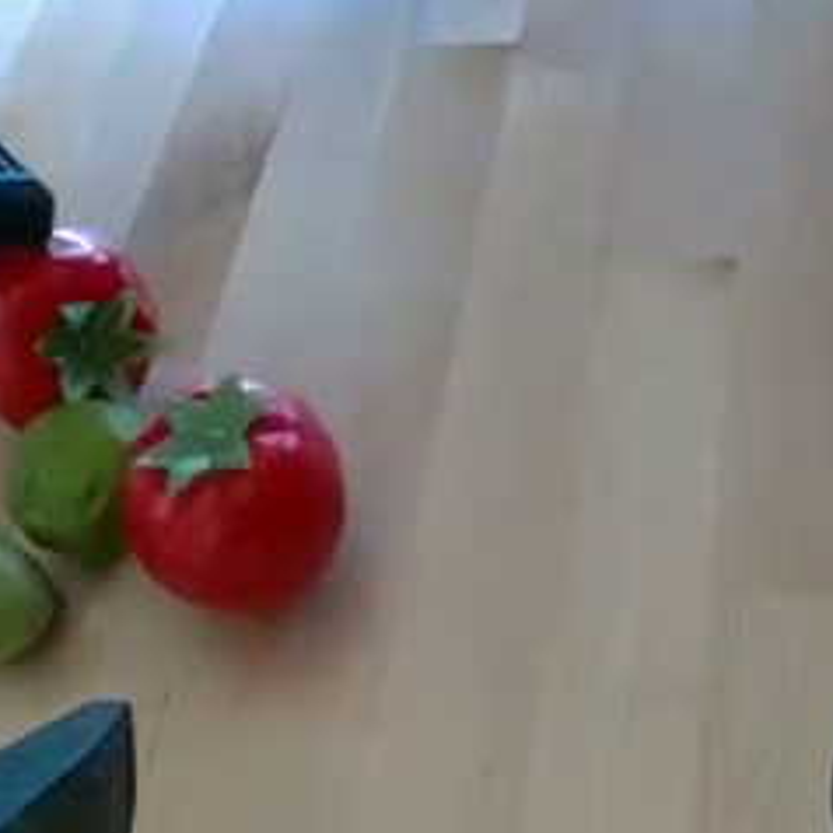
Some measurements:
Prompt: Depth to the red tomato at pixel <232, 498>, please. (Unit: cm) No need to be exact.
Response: Somewhere near 32cm.

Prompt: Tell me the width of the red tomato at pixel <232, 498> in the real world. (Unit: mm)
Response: Maybe 63mm.

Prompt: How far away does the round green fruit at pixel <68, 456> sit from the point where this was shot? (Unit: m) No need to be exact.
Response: Somewhere near 0.36m.

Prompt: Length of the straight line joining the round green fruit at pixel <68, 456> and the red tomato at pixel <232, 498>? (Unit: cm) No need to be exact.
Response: 7cm or so.

